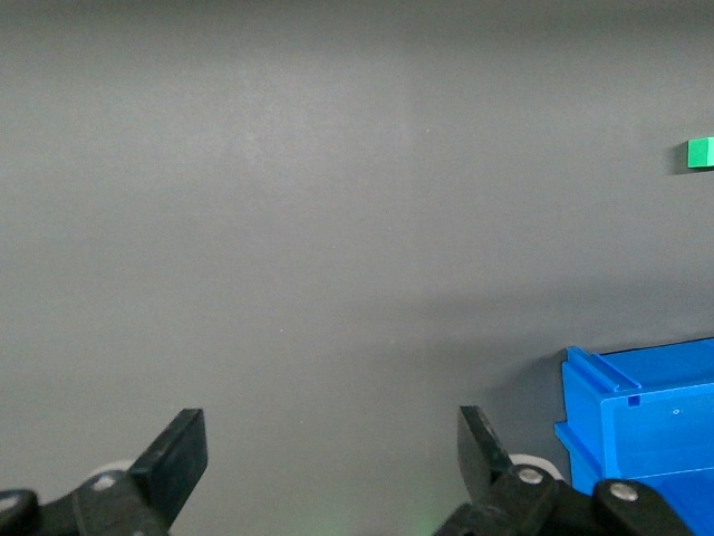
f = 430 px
> how far away is the surface at (x=587, y=115) from the camera in this shot
Options: 39.1 cm | 78.1 cm | 55.2 cm | 27.6 cm
55.2 cm
> Distance between the surface at (x=587, y=115) and the surface at (x=474, y=496) please
Options: 56.4 cm | 107.7 cm
56.4 cm
> Between the surface at (x=221, y=392) and the surface at (x=435, y=46), what's closest to the camera?
Options: the surface at (x=435, y=46) | the surface at (x=221, y=392)
the surface at (x=435, y=46)
> Please tell me the depth of the surface at (x=474, y=496) as seen from the camera.
Options: 12.9 cm | 25.1 cm
12.9 cm
> How far into the scene is the surface at (x=672, y=57), counting from the camera?
Options: 107.6 cm | 53.7 cm | 13.4 cm | 26.8 cm
53.7 cm
> Report the depth value at the surface at (x=557, y=274).
Options: 59.1 cm | 40.9 cm
59.1 cm
> Estimate depth: the surface at (x=297, y=261).
Options: 95.6 cm | 152.8 cm | 59.9 cm
59.9 cm
